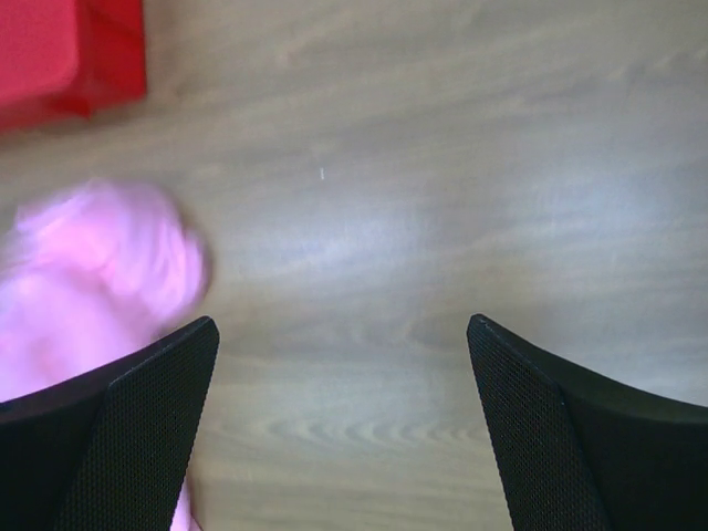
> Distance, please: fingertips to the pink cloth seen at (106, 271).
roughly 276 millimeters
